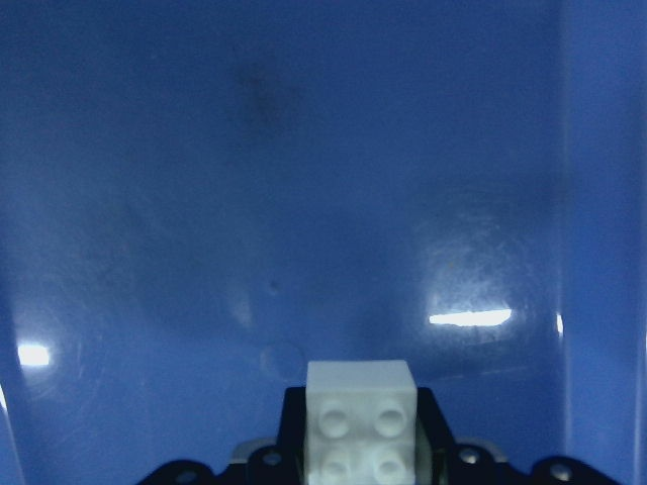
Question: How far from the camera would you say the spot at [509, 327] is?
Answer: 18.1 cm

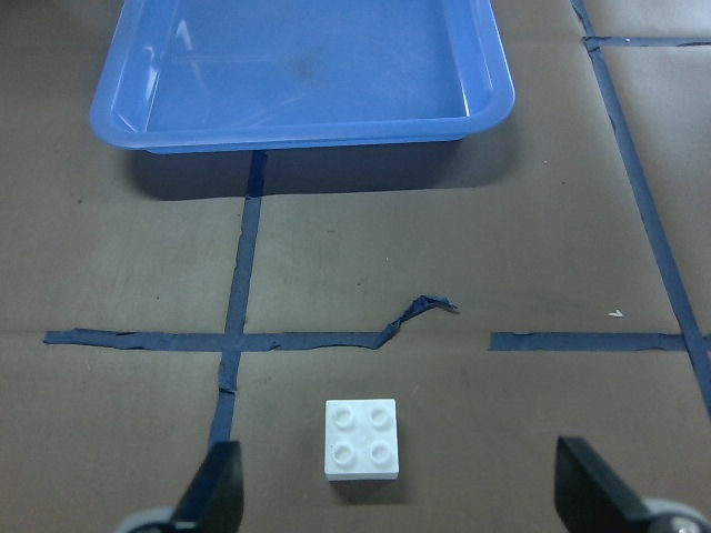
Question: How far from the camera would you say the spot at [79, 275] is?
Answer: 29.3 cm

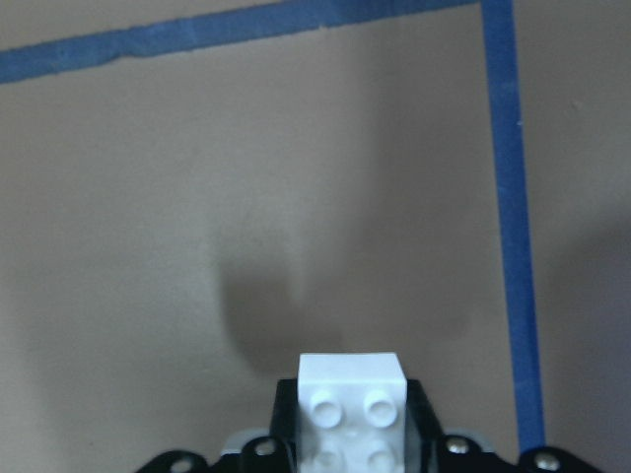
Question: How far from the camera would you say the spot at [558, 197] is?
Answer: 15.7 cm

